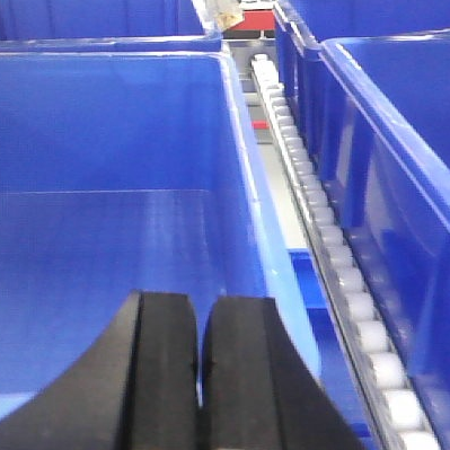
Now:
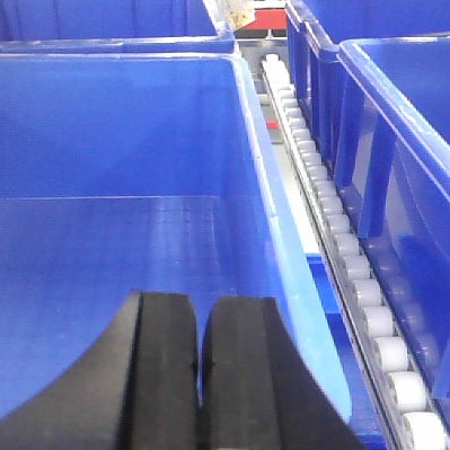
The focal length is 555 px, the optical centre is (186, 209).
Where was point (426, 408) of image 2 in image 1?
[403, 386]
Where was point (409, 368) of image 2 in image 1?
[388, 349]
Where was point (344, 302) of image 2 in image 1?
[328, 290]
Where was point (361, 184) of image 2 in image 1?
[343, 177]
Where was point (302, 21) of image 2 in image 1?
[288, 22]
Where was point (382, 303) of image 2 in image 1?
[364, 290]
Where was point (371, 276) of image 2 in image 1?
[353, 265]
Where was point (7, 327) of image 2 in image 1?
[5, 314]
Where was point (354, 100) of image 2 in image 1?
[337, 98]
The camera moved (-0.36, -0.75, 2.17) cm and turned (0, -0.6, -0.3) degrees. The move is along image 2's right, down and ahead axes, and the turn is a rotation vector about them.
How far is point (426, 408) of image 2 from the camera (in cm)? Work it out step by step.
In image 1: (403, 386)
Lens distortion: small
Corrected for the turn = (403, 386) rotated by (0, 0.6, 0.3) degrees = (409, 388)
Parallax in y = 388 - 408 = -20 px
Pixels from centre = 388 - 209 = 179 px
Depth = (focal length × move down - pixels from centre × move ahead) / parallax = (555 × (-0.75) - 179 × 2.17) / (-20) = (-416.25 - 388.43) / (-20) = -804.68 / (-20) = 40.2 cm
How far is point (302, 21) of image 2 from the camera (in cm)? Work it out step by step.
In image 1: (288, 22)
Lens distortion: small
Corrected for the turn = (288, 22) rotated by (0, 0.6, 0.3) degrees = (295, 22)
Parallax in x = 295 - 302 = -7 px, too small to triangulate
Depth ≈ 69.3 cm
